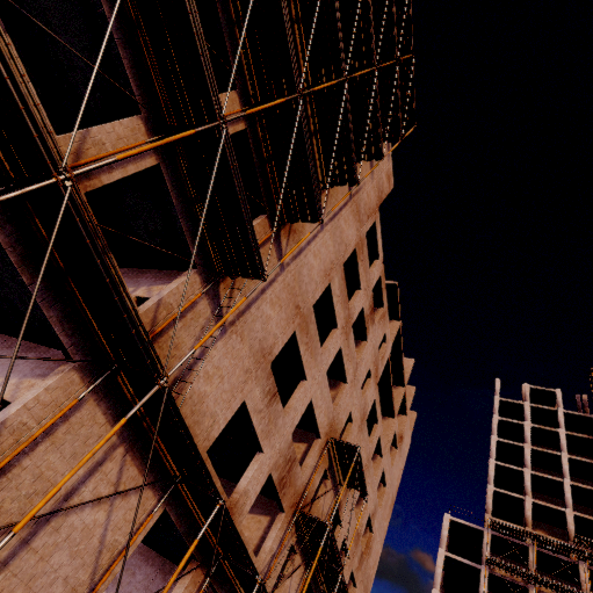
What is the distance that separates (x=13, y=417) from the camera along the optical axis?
20.6 ft

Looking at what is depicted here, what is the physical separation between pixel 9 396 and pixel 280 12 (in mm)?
11602

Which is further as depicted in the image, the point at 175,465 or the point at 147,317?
the point at 175,465

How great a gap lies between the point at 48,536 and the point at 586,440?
6690 cm

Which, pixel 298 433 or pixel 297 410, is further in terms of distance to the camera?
pixel 298 433

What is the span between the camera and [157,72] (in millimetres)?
8123

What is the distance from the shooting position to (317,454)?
18.8 meters

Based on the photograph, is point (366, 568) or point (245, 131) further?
point (366, 568)

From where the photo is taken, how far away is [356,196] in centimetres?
2097

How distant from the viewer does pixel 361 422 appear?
82.1ft

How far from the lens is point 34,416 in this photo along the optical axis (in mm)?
6596

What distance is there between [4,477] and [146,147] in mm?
6337

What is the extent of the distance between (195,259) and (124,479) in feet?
18.7

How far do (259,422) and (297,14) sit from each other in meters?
15.0

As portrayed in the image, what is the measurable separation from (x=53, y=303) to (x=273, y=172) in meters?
8.41

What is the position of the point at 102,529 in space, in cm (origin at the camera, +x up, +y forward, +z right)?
(-524, 812, -437)

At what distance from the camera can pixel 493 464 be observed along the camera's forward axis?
52855 mm

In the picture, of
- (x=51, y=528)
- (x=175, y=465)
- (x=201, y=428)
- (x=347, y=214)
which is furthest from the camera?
(x=347, y=214)

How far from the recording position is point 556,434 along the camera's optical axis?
56.3 m

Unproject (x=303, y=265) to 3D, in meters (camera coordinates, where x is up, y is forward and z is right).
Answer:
(1.34, 15.85, 0.25)

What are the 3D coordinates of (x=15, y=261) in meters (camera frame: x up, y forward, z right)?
(0.61, 6.10, -4.90)

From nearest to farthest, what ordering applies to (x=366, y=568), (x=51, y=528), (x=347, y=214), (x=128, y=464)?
(x=51, y=528) < (x=128, y=464) < (x=347, y=214) < (x=366, y=568)

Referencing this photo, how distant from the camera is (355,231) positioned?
69.7 ft
